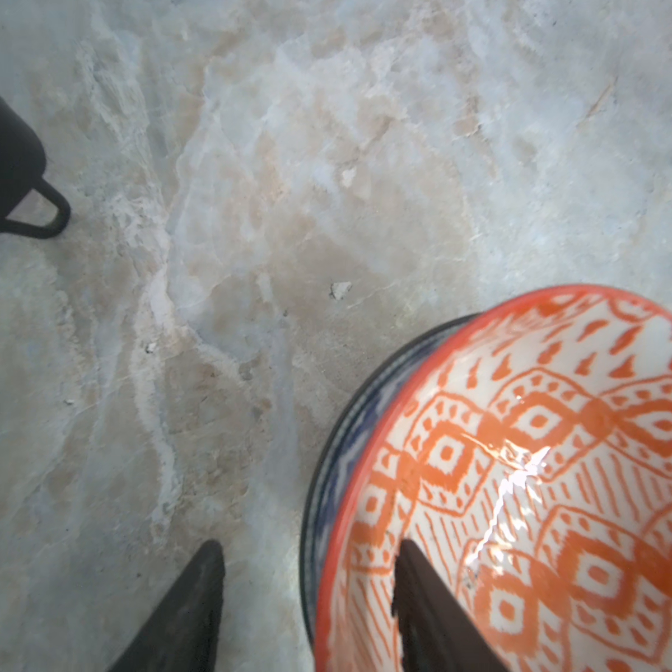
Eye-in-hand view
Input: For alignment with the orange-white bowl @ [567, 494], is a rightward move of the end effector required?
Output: Yep.
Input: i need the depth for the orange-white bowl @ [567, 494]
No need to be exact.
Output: 12 centimeters.
